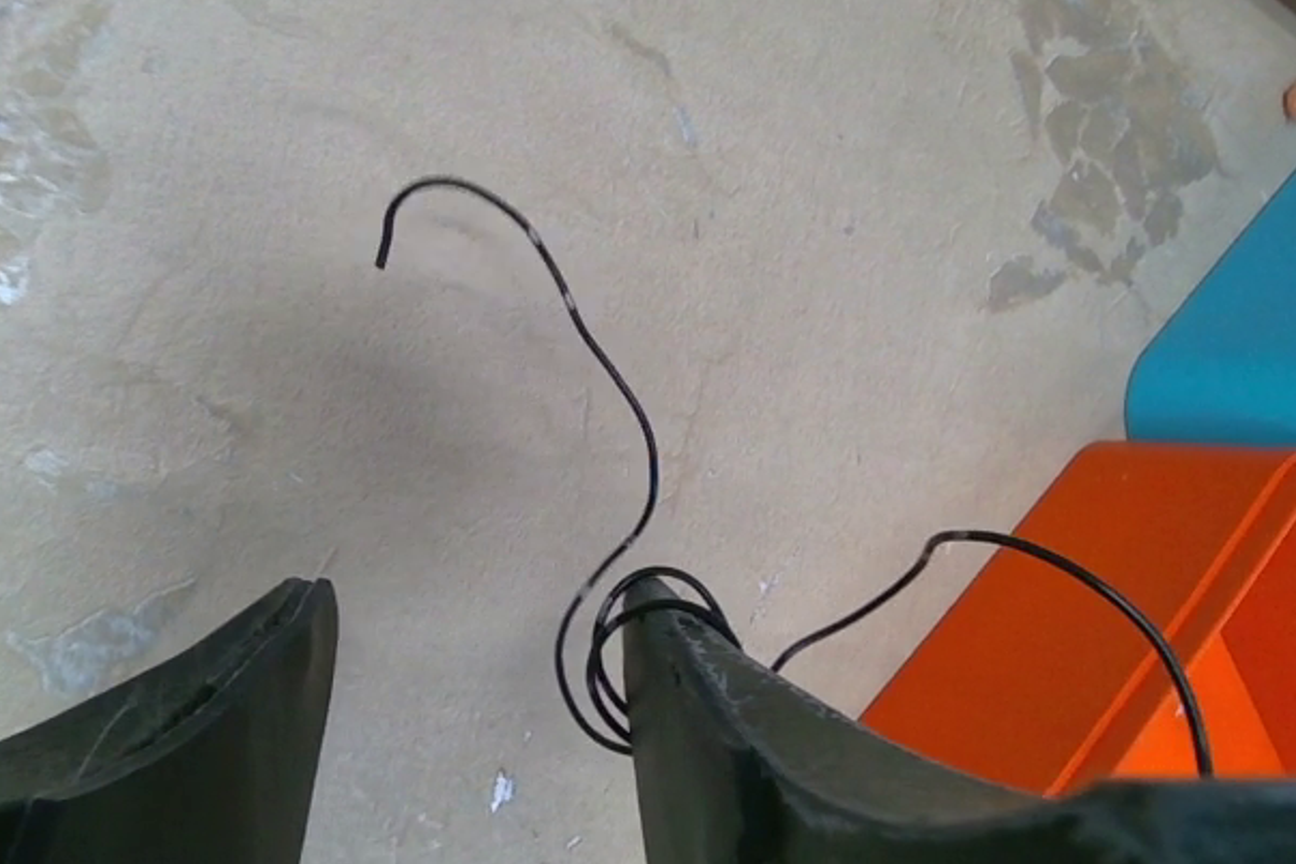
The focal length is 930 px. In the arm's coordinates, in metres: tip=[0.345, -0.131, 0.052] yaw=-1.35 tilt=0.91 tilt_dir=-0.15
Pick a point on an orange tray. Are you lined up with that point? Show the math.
Orange tray: at (1241, 540)
Going straight down, the gripper lands at: (398, 568)
Offset right in the image ≈ 0.189 m
Offset up in the image ≈ 0.003 m
Image right, in the arm's axes = (cos(yaw), sin(yaw)) = (cos(-1.35), sin(-1.35)) = (0.219, -0.976)
Image up, in the arm's axes = (-sin(yaw), cos(yaw)) = (0.976, 0.219)
Move = offset right × image right + offset up × image up = 0.189 × (0.219, -0.976) + 0.003 × (0.976, 0.219) = (0.044, -0.184) m
Target = tip + move = (0.345, -0.131) + (0.044, -0.184) = (0.389, -0.315) m
Length of the move = √(0.044² + (-0.184)²) = 0.189 m
Lined up (within 0.02 m)? 0.189 ≥ 0.02, so no
